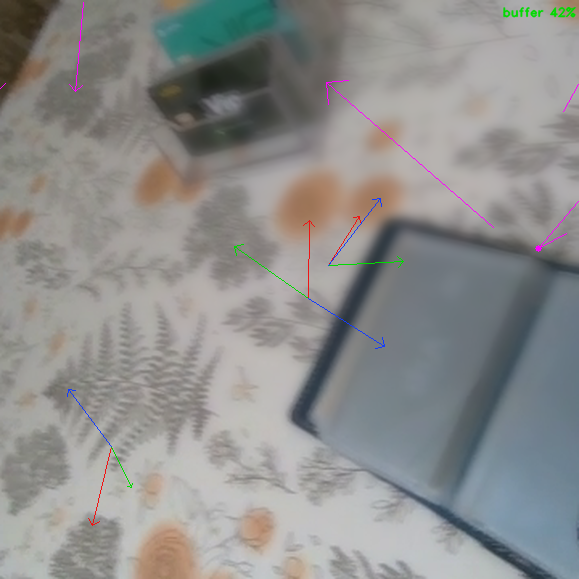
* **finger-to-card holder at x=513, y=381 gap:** 15.2 cm
